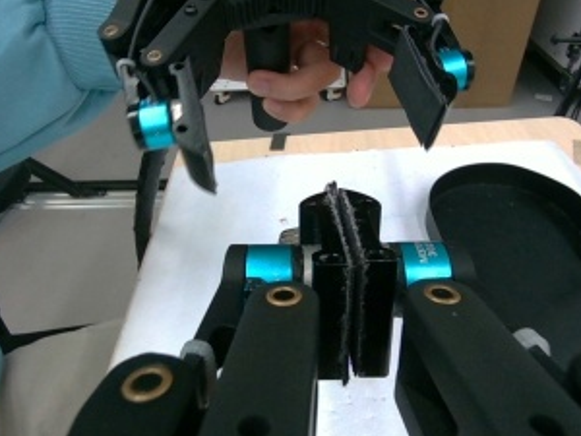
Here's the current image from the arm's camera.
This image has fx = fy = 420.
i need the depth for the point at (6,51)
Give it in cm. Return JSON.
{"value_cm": 26.3}
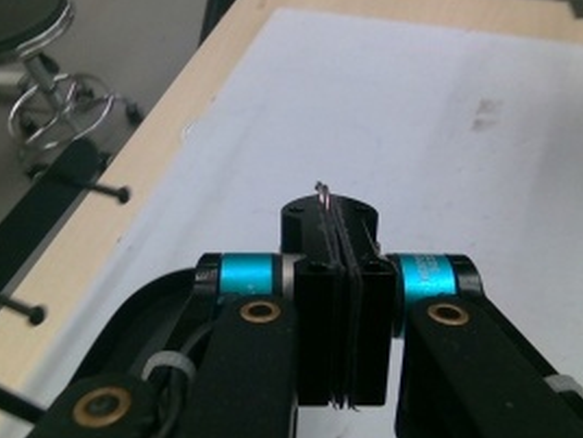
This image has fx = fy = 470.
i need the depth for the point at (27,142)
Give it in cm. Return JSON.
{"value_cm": 132.1}
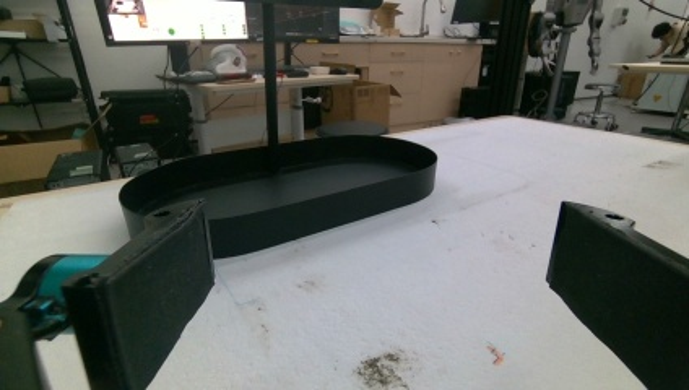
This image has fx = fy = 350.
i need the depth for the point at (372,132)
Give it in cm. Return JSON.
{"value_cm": 140.9}
